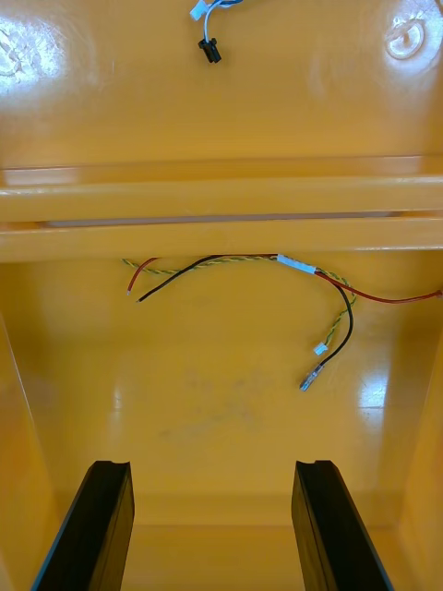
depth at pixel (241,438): 28.4 cm
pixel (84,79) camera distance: 19.3 cm
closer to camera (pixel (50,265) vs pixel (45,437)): pixel (50,265)
